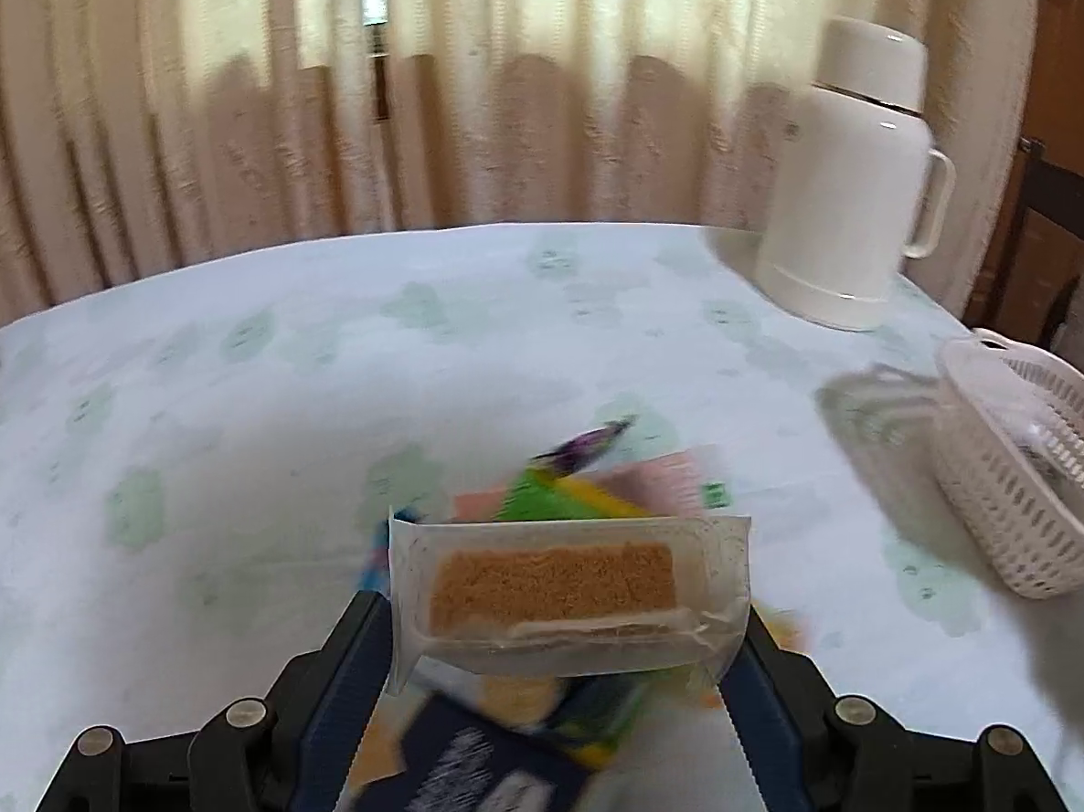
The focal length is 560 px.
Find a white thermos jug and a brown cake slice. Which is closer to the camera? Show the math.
White thermos jug: at (856, 181), depth ≈ 32.7 cm
Brown cake slice: at (564, 592), depth ≈ 10.3 cm
Depths: 10.3 < 32.7
Closer to the camera: brown cake slice
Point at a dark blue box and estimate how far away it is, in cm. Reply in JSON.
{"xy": [477, 806], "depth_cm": 14.3}
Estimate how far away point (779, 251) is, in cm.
40.1
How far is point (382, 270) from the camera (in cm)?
40.7
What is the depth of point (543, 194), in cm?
88.6
